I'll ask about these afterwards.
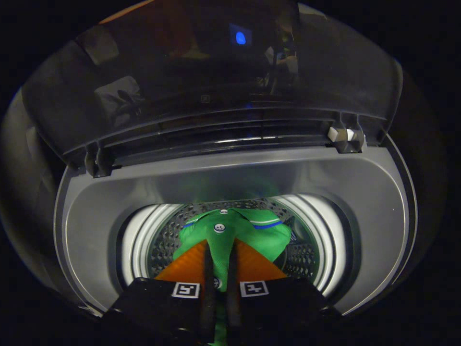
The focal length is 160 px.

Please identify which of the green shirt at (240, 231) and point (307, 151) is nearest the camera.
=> point (307, 151)
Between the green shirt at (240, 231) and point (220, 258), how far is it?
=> approximately 1.5 inches
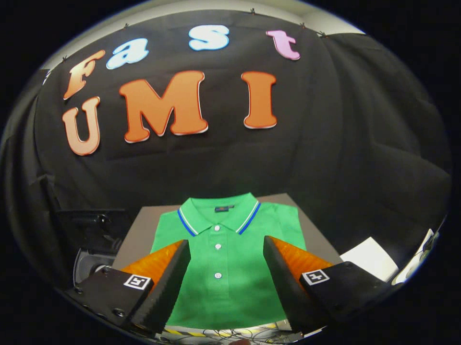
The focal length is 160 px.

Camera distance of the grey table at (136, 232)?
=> approximately 10.5 inches
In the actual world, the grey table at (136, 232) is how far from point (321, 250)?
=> approximately 14.4 inches
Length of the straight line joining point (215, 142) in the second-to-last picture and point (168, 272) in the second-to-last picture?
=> approximately 4.3 inches
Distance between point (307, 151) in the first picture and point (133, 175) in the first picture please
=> approximately 5.5 inches
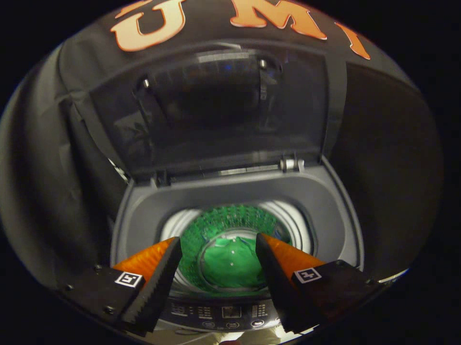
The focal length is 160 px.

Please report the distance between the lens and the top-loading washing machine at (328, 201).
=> approximately 9.3 inches
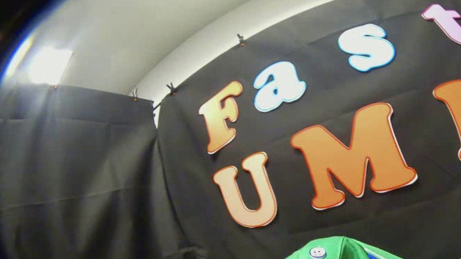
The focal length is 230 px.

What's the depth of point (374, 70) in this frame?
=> approximately 29.9 inches
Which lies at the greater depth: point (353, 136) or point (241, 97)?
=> point (241, 97)
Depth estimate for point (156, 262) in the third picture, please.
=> approximately 3.5 inches
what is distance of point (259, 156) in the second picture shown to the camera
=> approximately 31.3 inches
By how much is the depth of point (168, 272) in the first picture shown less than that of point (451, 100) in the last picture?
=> 18.0 inches
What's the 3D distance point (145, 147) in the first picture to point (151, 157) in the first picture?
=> approximately 0.4 inches
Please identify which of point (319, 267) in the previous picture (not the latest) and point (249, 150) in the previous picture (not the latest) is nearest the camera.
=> point (319, 267) in the previous picture (not the latest)
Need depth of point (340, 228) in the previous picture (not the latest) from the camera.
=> approximately 7.8 inches
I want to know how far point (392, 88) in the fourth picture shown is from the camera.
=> approximately 27.1 inches
